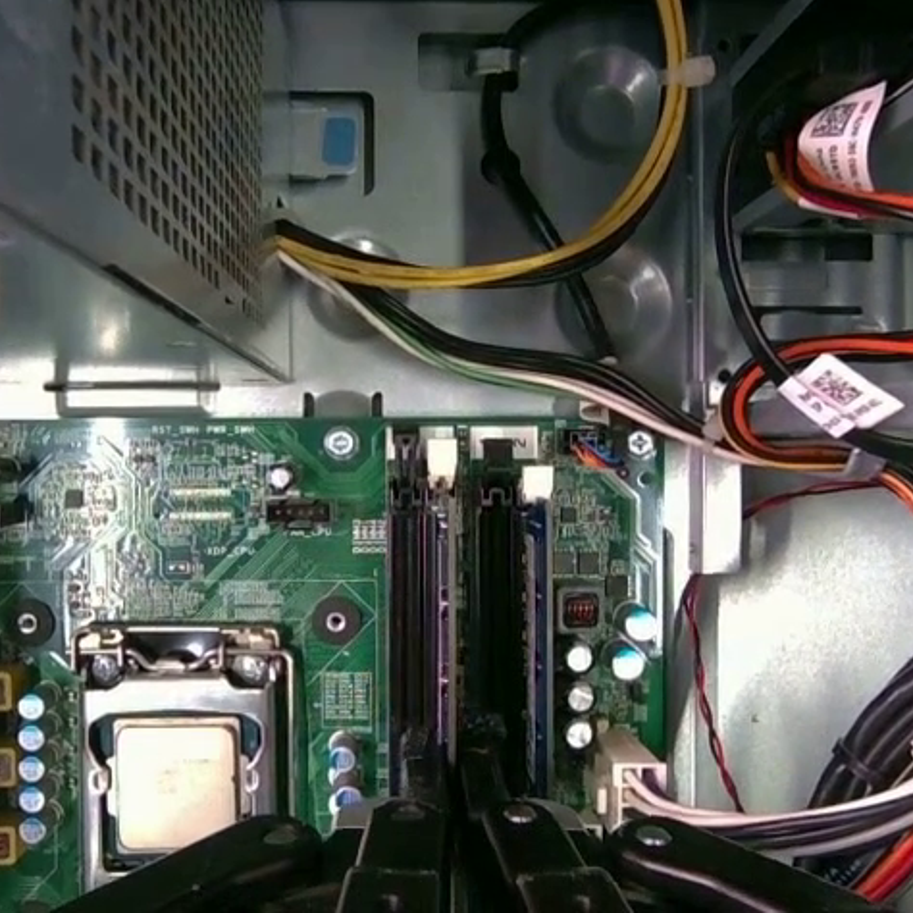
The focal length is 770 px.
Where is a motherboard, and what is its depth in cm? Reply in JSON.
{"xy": [85, 644], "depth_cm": 18.3}
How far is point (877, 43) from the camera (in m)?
0.123
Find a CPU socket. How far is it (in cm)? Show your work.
Pixel: (187, 705)
Endpoints: (82, 757), (294, 746)
Apparent size = sqrt((294 - 82)^2 + (757 - 746)^2) = 212 px
Actual size: about 5.0 cm
Depth = focal length * actual size / apparent size = 770 * 5.0 / 212 = 18.2 cm
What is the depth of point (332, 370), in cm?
19.5
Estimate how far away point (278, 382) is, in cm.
18.5
